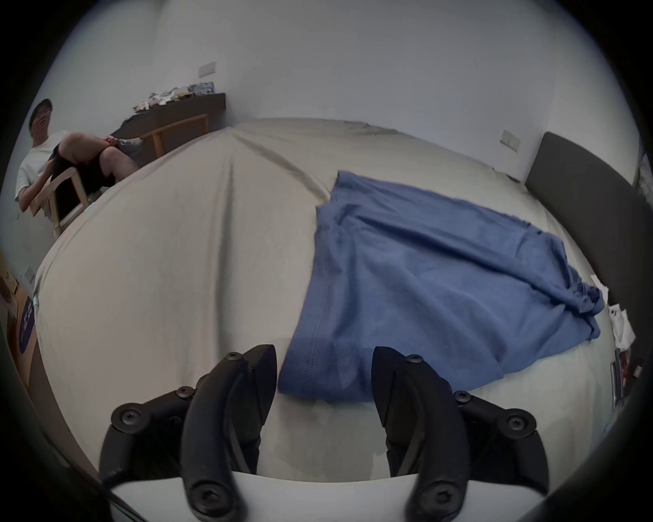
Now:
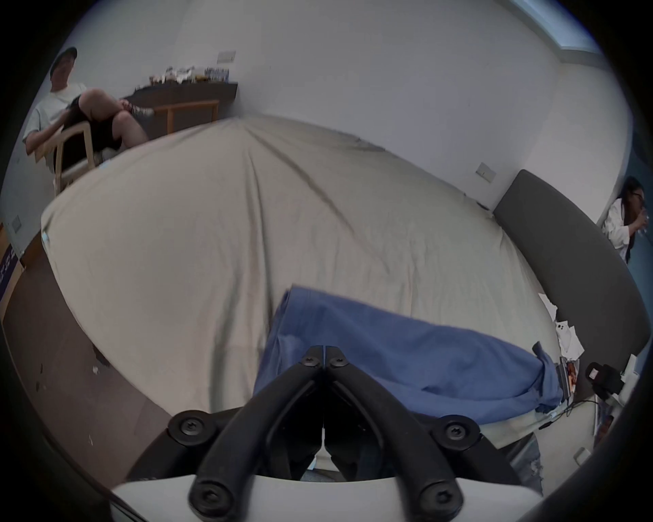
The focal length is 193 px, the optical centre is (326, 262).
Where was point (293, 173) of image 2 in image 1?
[285, 174]
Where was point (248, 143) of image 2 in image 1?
[232, 150]
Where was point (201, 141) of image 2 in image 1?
[182, 159]
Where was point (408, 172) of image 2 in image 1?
[430, 152]
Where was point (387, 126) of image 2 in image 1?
[394, 105]
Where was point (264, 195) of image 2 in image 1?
[239, 215]
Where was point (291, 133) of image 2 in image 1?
[288, 130]
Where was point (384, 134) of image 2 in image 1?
[393, 115]
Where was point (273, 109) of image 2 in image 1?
[267, 112]
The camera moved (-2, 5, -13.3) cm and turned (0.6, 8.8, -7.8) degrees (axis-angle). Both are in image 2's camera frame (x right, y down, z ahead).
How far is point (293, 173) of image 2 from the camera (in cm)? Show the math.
In image 1: (285, 174)
Lens distortion: too large to triangulate
Depth by eye: about 44.7 cm
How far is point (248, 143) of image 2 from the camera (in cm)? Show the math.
In image 1: (232, 150)
Lens distortion: too large to triangulate
Depth by eye: about 54.3 cm
